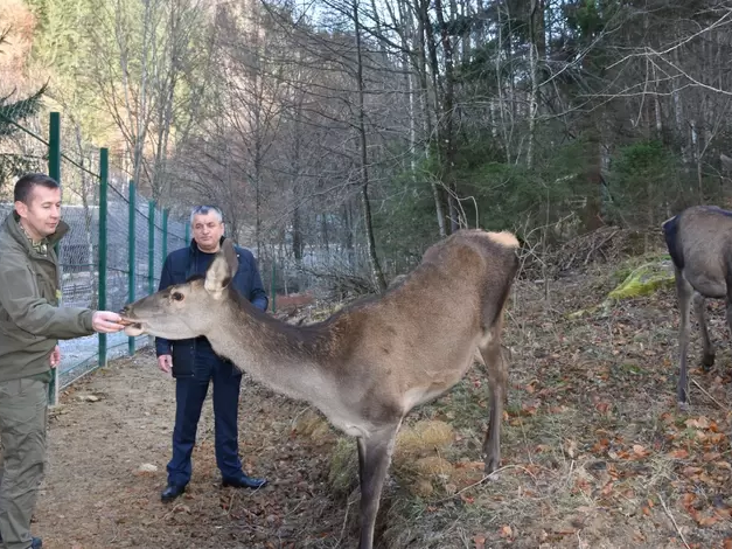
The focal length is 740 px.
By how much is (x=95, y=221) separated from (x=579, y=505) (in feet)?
63.1

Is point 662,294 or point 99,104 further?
point 99,104

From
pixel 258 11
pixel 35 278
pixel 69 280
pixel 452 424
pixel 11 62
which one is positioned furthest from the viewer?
pixel 11 62

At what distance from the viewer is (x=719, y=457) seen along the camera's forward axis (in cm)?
570

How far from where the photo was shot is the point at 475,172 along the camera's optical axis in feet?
41.0

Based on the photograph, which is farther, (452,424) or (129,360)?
(129,360)

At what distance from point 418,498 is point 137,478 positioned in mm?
2711

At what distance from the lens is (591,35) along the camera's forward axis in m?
16.5

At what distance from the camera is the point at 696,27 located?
16838mm

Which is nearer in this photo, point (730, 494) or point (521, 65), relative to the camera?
point (730, 494)

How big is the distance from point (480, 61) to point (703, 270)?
25.9 feet

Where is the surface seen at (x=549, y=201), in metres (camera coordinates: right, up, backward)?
(3.06, 1.22, -12.59)

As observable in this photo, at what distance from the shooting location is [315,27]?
1353 centimetres

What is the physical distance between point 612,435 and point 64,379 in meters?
7.02

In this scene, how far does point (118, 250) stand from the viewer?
13.3 meters

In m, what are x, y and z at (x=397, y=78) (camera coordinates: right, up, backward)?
(0.77, 4.84, -18.39)

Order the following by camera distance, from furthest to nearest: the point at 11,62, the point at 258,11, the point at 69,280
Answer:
the point at 11,62 > the point at 258,11 > the point at 69,280

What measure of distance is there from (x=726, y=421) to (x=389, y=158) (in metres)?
8.21

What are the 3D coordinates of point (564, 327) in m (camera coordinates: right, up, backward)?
(2.83, -0.76, -10.74)

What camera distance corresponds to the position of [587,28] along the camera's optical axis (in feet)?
53.2

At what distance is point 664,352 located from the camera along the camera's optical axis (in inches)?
351

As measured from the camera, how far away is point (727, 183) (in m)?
18.7

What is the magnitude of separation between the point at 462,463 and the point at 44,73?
26184mm
